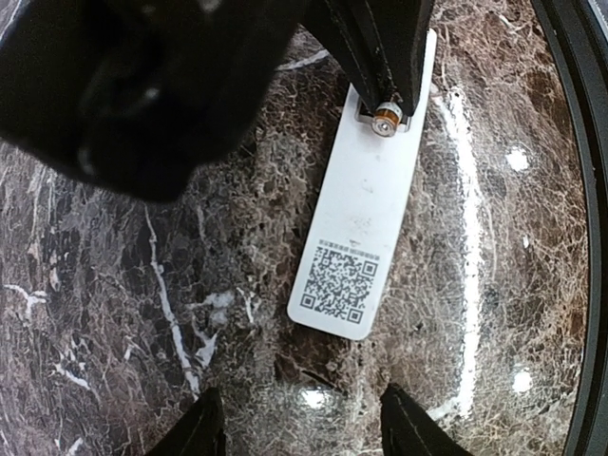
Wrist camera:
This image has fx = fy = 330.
Input: Tell me how far into the scene the spot at (17, 294) sits, measured from the camera. A rough figure will do. Use a full sentence.
Output: The depth of the spot at (17, 294) is 20 cm.
Input: How far off is the spot at (522, 418) from whoever took this picture? A rough figure will do. Use a full sentence.
Output: From the viewpoint of this photo, the spot at (522, 418) is 12 cm away.
Input: Could you tell me how far apart the spot at (522, 103) and the spot at (313, 356) really are? A rough figure will do. Use a full sentence.
Output: In the real scene, the spot at (522, 103) and the spot at (313, 356) are separated by 17 cm, point to point.
Input: what depth is the spot at (20, 280) at
A rough figure will do. Use a full sentence.
Output: Judging by eye, the spot at (20, 280) is 20 cm from the camera.
